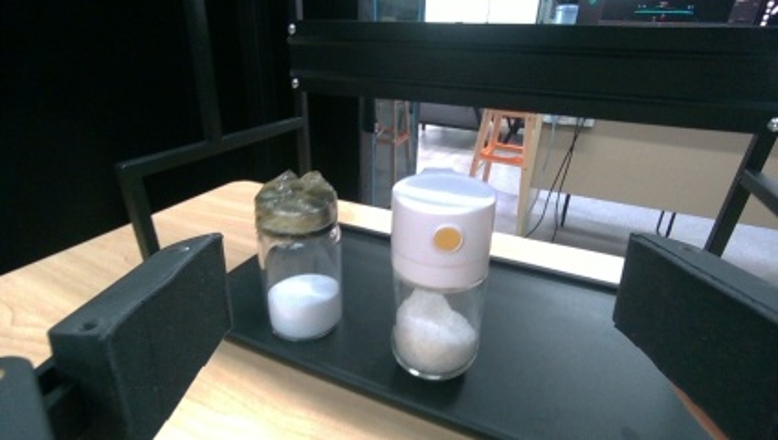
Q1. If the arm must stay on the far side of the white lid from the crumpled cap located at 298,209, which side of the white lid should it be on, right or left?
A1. right

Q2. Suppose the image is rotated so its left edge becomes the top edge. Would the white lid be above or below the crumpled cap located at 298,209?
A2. below

